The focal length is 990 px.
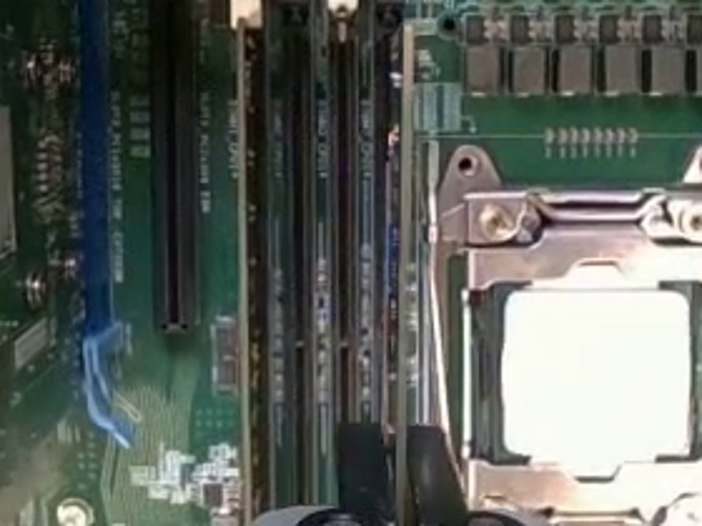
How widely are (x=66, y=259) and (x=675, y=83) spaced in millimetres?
139

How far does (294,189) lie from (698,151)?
0.093 meters

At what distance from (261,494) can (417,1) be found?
120 millimetres

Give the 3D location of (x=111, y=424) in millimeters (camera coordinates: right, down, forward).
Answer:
(-53, 35, 220)

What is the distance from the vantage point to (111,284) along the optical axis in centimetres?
23.2

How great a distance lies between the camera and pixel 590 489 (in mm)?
236

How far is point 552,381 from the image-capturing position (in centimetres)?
23.1

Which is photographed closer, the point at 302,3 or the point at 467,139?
the point at 302,3

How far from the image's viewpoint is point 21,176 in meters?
0.176

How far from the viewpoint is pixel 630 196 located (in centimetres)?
22.7

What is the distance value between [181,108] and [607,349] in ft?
0.364

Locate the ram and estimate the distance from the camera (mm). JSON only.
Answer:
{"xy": [399, 241], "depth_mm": 227}

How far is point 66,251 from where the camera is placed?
0.666 ft

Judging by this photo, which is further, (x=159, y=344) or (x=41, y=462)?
(x=159, y=344)

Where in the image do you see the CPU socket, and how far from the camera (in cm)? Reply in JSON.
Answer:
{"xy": [592, 369], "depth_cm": 23.0}

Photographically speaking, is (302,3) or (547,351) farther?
(547,351)

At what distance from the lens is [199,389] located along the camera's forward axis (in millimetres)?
235

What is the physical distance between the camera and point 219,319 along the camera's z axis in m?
0.233

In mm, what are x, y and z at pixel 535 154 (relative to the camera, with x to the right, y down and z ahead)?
(42, -25, 228)
